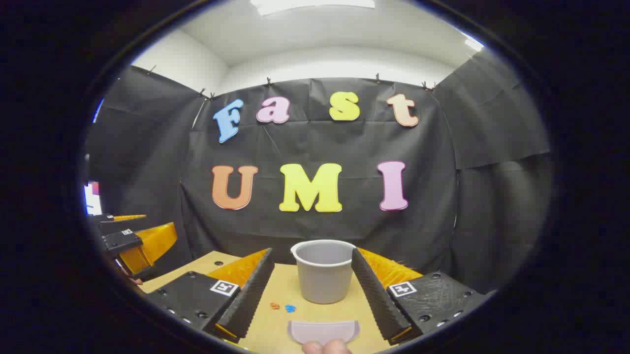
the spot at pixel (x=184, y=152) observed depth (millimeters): 841
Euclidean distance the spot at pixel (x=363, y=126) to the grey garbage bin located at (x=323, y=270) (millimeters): 862
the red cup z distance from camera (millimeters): not found
